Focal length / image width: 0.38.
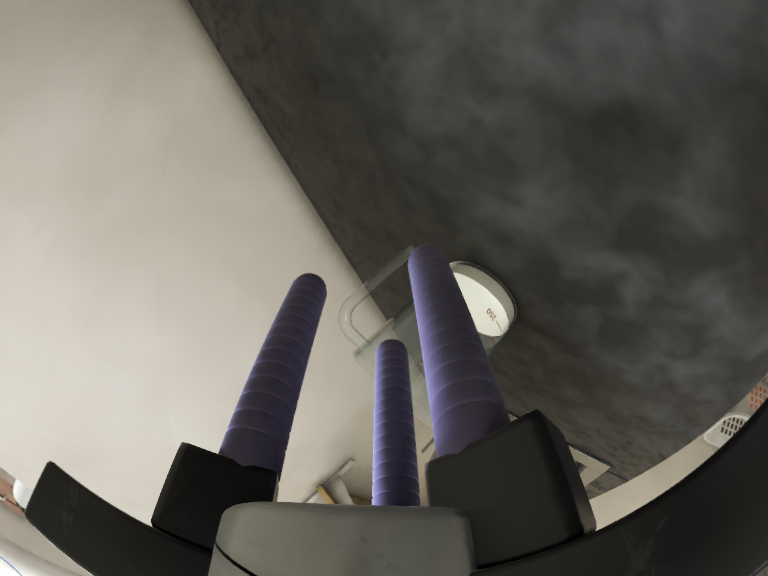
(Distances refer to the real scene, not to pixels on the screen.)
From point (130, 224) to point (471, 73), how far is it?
1.520 ft

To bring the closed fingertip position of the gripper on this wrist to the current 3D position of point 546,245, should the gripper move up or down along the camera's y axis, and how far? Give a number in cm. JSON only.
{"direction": "up", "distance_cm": 3.7}

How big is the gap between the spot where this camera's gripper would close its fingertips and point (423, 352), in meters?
0.07

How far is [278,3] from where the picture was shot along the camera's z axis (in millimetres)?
170

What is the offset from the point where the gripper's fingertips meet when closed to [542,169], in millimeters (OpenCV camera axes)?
(106, -81, 17)

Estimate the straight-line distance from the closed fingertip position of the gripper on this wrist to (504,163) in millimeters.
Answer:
131

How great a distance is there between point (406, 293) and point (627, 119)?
1.320 feet

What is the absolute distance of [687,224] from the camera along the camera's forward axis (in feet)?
0.32

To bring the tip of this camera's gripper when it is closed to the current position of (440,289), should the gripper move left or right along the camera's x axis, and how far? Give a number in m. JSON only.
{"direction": "right", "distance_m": 0.021}

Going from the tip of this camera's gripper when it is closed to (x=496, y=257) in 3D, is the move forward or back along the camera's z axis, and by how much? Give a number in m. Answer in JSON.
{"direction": "forward", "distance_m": 0.114}

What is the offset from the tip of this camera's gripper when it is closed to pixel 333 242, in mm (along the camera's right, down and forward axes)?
(-92, -91, 403)

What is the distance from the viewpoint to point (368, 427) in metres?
0.76

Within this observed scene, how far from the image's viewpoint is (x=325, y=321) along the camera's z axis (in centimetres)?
57.9

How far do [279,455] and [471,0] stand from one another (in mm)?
216

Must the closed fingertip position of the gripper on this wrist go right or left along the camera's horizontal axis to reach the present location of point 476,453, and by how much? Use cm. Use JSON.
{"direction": "right", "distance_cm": 2.0}

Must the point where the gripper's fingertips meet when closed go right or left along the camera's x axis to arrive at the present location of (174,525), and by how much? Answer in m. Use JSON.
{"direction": "left", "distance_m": 0.038}

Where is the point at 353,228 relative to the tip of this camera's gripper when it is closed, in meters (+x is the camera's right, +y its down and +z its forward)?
(-0.043, -0.096, 0.298)

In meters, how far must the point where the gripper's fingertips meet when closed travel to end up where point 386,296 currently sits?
0.42

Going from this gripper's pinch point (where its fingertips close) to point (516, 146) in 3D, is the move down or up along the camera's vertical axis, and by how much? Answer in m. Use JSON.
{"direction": "up", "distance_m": 0.096}

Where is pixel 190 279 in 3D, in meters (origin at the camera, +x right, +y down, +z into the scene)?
(-0.308, -0.014, 0.393)
